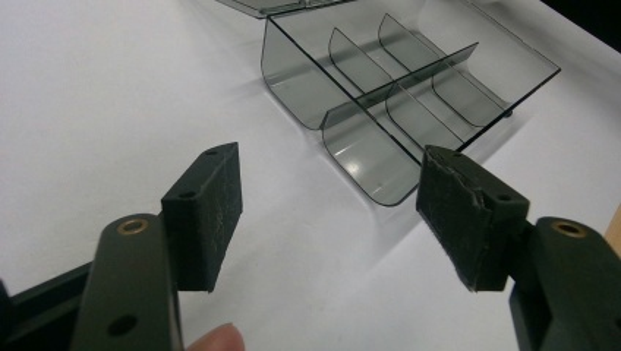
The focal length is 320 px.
The distance from the point at x=564, y=82 to the box at x=409, y=81 is 23.3 centimeters.
Measured from the camera, the point at x=317, y=68 sits behind the point at x=473, y=218 by 8.3 centimeters.
Checking the point at x=347, y=215 against the box at x=409, y=81, the one with less depth is the point at x=347, y=215.
In terms of distance to the camera, between the point at x=564, y=82 and the point at x=434, y=66 the larger belongs to the point at x=564, y=82.
